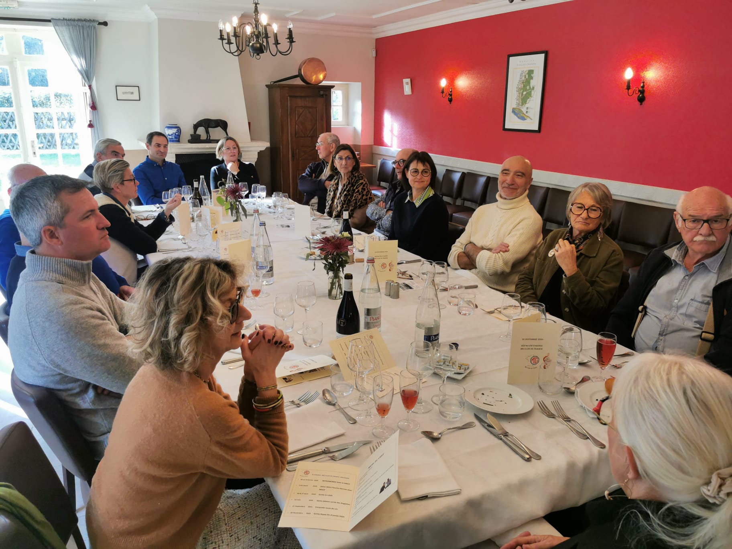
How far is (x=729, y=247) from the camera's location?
2043mm

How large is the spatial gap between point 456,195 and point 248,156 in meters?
3.20

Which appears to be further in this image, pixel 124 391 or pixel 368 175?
pixel 368 175

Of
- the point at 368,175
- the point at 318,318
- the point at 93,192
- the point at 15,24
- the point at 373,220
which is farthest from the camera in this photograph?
the point at 368,175

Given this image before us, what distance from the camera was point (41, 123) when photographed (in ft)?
23.4

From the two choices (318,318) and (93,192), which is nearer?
(318,318)

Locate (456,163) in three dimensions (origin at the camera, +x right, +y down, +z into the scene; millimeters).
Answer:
(1272, -1559, 6977)

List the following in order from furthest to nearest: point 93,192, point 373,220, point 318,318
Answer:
point 373,220 > point 93,192 > point 318,318

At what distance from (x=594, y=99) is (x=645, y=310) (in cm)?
346

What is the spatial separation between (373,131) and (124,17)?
13.4 ft

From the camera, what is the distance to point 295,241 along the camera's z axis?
3.43 meters

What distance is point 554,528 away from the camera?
1.26 meters

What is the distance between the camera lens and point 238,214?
387cm

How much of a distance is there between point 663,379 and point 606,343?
0.74 metres

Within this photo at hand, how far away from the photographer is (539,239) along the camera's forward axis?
302 centimetres

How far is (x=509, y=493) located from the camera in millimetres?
1179

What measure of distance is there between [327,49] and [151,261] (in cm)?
625

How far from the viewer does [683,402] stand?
2.77 feet

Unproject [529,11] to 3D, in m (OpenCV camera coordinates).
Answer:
(1.82, -2.93, 5.54)

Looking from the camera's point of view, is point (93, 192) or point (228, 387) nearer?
point (228, 387)

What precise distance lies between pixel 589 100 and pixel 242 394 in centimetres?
494

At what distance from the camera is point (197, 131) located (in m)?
7.24

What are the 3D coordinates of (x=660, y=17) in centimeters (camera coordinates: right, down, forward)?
(254, -222, 430)
